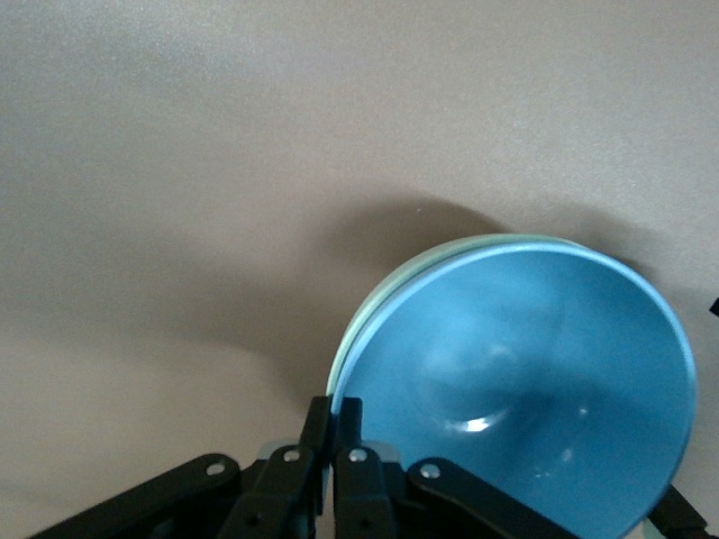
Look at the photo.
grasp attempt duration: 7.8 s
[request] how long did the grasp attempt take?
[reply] 7.8 s
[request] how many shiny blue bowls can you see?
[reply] just one
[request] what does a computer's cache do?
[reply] It keeps frequently used data close at hand so it can be accessed faster.
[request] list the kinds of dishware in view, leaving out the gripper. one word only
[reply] bowl
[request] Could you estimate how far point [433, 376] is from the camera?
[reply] approx. 7.7 inches
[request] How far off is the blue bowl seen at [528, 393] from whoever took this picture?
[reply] approx. 7.7 inches
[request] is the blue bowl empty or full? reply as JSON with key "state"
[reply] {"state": "empty"}
